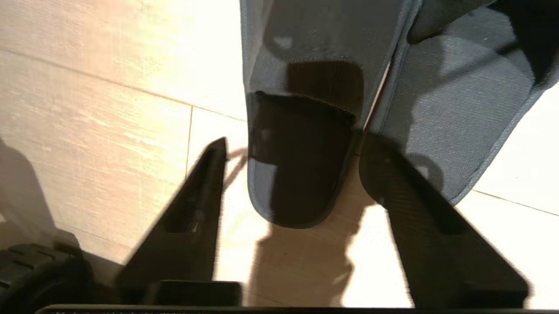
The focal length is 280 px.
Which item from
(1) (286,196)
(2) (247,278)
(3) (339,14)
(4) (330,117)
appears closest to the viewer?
(3) (339,14)

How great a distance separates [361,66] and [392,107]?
1.38 inches

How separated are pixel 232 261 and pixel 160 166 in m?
0.12

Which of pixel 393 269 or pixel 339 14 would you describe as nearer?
pixel 339 14

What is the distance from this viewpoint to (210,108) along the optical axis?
9.23 inches

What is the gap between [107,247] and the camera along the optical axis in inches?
13.35

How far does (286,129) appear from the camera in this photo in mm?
216

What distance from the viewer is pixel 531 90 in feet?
0.54

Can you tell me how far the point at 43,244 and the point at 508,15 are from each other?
51.9 centimetres

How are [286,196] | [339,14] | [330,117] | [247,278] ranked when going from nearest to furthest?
[339,14] → [330,117] → [286,196] → [247,278]

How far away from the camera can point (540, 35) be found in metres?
0.15

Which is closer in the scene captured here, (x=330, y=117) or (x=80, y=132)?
(x=330, y=117)

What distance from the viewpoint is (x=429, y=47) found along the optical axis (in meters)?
0.17

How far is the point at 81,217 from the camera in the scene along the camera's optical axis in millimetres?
327

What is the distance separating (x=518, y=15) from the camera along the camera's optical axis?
0.15m

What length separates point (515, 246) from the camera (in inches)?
8.85

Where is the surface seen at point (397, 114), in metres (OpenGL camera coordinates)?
(0.079, 0.029, -0.192)

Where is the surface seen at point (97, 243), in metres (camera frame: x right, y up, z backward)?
(-0.223, -0.105, -0.340)

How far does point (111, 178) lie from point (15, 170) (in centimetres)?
12.9

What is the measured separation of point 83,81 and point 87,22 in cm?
5.1

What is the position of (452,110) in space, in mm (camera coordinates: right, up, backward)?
(110, 29, -180)

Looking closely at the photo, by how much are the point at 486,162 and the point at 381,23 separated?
0.12 meters

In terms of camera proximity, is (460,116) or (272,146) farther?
(272,146)
